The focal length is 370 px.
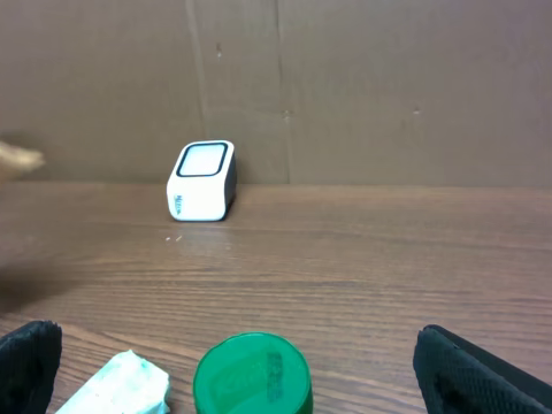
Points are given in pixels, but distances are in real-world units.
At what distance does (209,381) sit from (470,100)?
0.516 m

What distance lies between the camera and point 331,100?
1.922 feet

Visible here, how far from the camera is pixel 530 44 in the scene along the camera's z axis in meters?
0.500

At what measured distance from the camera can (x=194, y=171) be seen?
0.559m

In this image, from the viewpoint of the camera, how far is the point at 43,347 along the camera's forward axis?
8.3 centimetres

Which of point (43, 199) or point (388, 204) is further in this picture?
point (43, 199)

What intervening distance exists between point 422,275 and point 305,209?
7.99 inches

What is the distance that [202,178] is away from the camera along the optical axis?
1.787ft

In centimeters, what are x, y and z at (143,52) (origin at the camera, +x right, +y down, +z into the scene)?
(-23.1, -26.9, 62.4)

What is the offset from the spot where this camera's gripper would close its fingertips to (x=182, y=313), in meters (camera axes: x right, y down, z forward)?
(-0.087, 0.076, 0.284)

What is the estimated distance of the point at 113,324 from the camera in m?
0.370

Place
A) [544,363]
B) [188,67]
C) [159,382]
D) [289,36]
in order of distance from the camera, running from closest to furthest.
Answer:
[159,382], [544,363], [289,36], [188,67]

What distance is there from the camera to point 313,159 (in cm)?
63.6

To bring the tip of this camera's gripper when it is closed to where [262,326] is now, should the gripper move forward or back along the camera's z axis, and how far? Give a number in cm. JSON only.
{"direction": "forward", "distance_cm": 26.3}

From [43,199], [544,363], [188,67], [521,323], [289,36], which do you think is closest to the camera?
[544,363]

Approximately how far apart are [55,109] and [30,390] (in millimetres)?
800

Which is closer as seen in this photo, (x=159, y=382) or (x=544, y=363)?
(x=159, y=382)

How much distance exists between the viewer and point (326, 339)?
0.337 metres

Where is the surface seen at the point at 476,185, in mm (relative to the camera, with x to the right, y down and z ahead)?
(300, -32, 591)

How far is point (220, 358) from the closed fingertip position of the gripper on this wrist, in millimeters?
140

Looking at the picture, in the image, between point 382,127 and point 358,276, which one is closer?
point 358,276

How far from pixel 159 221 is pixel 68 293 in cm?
18.2

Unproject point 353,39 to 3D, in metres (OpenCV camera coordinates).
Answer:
(0.109, -0.238, 0.542)

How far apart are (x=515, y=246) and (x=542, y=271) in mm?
47

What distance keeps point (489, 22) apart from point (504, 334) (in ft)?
1.270

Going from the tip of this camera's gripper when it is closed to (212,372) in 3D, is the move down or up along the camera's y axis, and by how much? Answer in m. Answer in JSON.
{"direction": "down", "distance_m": 0.060}

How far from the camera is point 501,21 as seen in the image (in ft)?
1.624
